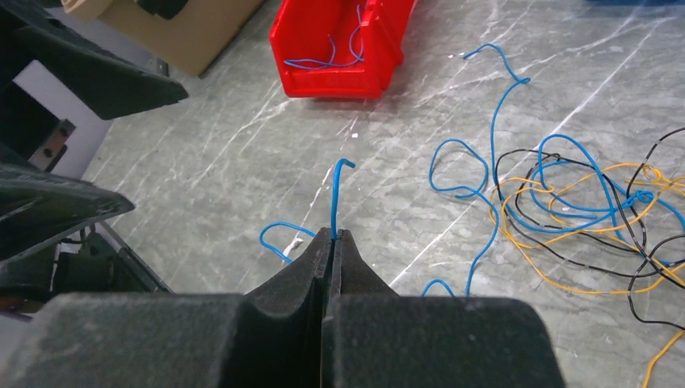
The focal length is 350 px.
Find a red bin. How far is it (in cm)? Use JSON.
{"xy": [315, 22], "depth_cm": 40.1}
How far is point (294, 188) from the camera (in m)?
0.38
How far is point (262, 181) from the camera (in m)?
0.41
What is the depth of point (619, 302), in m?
0.22
